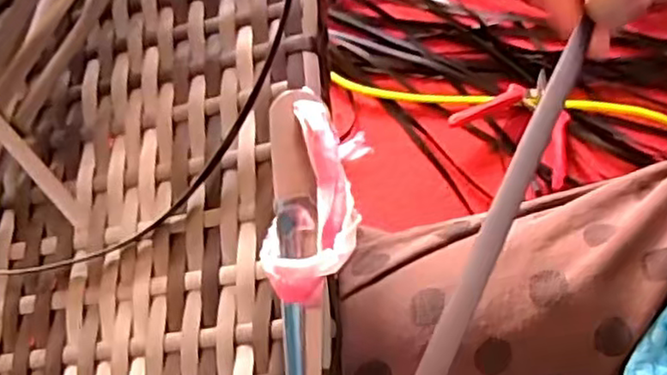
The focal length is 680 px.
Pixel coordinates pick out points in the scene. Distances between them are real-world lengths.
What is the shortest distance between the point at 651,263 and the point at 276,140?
191 millimetres

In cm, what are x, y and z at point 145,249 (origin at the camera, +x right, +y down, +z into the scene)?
(-9.1, 3.1, 33.9)

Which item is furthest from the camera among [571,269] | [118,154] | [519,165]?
[118,154]

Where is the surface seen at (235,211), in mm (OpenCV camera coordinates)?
(-47, 12, 332)

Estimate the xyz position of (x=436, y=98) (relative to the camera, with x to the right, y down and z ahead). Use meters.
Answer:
(0.122, -0.105, 0.813)

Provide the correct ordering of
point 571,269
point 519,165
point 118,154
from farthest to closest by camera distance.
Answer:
point 118,154, point 571,269, point 519,165

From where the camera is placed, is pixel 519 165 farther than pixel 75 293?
No

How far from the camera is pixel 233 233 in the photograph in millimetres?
330

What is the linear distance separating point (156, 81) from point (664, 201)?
0.895 ft

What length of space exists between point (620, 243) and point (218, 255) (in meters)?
0.197

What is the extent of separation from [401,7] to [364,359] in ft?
2.055

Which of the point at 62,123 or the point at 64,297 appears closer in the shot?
the point at 64,297

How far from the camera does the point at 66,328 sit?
1.103 feet

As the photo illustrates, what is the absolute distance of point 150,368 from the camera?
315mm

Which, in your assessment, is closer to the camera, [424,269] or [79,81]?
[424,269]

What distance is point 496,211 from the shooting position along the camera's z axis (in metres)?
0.226

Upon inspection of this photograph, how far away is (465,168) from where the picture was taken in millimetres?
777

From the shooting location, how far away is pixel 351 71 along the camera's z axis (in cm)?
83.6

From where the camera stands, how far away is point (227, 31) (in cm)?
37.8

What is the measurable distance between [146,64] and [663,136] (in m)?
0.607

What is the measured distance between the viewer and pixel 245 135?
0.343 metres

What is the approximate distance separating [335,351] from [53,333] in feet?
0.455

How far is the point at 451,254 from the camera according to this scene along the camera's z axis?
1.138 feet
